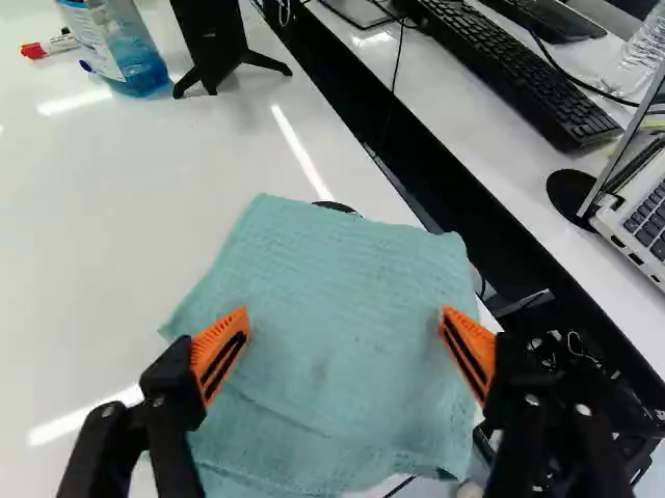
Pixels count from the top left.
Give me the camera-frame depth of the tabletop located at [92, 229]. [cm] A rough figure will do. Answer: 22
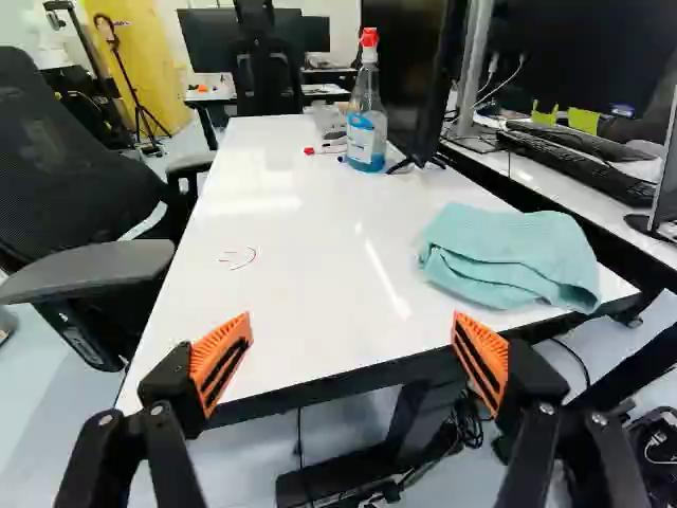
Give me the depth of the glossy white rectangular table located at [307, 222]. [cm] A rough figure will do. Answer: 44
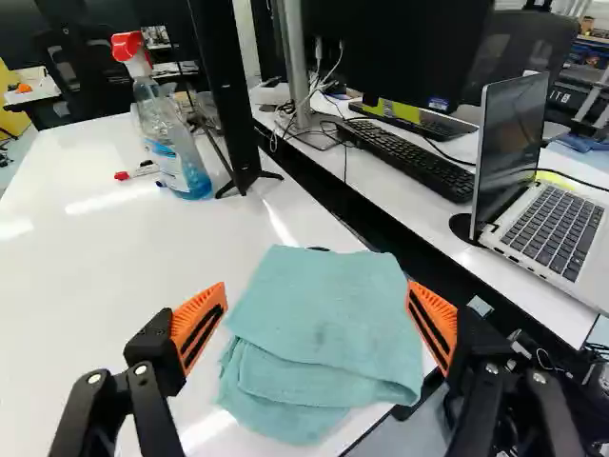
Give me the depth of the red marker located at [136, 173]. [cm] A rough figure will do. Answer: 54
